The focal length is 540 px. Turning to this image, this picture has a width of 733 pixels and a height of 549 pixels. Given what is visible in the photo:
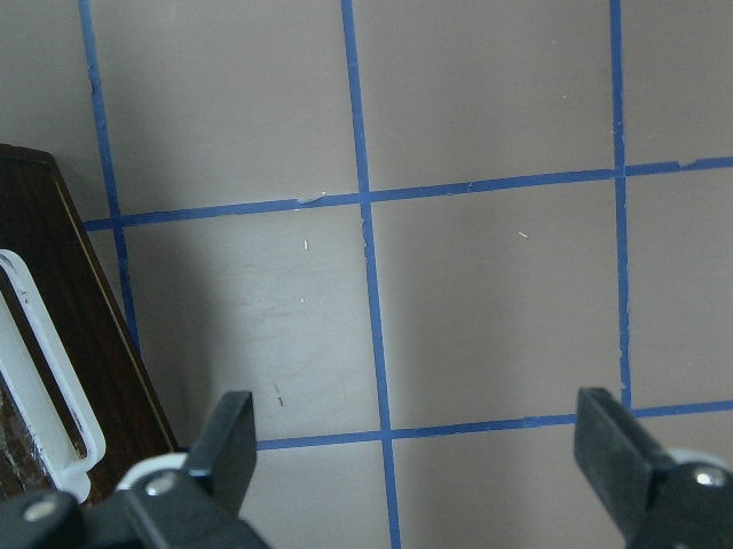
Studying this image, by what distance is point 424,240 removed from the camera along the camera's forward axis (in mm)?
501

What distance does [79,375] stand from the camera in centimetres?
42.2

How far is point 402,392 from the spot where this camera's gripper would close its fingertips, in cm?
37.2

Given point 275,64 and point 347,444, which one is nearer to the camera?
point 275,64

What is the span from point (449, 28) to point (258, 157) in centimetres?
20.6

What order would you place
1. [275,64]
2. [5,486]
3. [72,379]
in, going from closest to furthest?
[5,486], [72,379], [275,64]

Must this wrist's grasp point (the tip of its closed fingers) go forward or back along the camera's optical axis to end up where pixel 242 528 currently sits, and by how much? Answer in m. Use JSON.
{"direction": "back", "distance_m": 0.079}

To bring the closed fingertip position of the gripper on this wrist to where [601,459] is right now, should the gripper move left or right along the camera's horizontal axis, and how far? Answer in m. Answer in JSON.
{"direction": "right", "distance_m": 0.043}

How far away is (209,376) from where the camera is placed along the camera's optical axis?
522mm

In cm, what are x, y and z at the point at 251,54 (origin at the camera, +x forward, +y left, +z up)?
(48.0, 11.1, 19.6)

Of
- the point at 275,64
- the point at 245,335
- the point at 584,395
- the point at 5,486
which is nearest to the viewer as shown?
the point at 584,395

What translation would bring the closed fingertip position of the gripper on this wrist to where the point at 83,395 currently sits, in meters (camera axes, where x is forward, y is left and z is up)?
(0.205, 0.211, -0.045)

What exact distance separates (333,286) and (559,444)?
0.27 metres

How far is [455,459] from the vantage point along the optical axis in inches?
20.90

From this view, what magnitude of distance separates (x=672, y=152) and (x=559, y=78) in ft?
0.41

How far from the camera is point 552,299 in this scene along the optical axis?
50.6 cm

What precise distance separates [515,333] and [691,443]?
20.8 centimetres

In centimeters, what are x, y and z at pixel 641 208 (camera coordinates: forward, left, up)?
(49.4, -24.5, 5.9)

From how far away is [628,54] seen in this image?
18.69 inches

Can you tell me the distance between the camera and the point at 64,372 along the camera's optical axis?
35.5cm

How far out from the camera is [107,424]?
433 millimetres

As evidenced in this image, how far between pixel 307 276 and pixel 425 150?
0.526ft

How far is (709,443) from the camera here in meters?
0.53

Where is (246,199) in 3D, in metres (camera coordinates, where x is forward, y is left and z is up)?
(0.498, 0.120, 0.068)

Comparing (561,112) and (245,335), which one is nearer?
(561,112)

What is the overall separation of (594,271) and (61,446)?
0.46 meters
